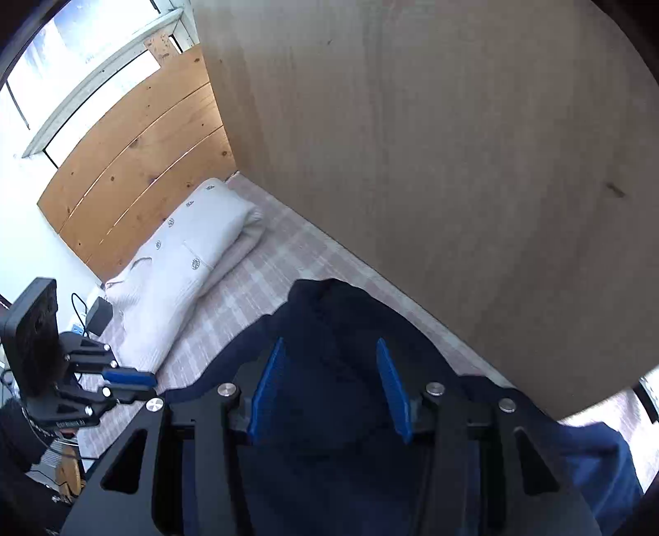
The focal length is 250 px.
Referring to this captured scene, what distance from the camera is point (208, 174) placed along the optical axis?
0.41m

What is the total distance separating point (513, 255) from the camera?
101 millimetres

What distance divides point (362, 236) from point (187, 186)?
1.179 ft

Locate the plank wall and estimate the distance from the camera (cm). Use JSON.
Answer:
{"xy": [136, 165], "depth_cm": 31.7}

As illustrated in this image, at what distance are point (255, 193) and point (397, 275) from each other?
0.26m

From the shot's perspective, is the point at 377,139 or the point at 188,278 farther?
the point at 188,278

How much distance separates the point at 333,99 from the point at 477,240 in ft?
0.40

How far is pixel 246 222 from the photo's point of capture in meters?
0.27

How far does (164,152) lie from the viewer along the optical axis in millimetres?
339

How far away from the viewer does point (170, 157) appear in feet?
1.14

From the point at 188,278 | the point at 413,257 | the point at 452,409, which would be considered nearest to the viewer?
the point at 452,409

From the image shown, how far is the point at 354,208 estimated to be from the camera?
201 millimetres

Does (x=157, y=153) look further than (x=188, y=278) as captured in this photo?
Yes

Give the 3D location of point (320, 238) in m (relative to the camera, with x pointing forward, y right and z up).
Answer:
(0.278, -0.011, 0.039)

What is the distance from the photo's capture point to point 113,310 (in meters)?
0.30

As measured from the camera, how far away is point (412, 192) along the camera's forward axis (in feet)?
0.45

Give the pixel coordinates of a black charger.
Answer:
[98, 316]

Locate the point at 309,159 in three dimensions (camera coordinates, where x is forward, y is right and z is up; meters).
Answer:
(0.210, -0.019, 0.101)

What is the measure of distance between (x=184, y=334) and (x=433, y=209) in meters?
0.29
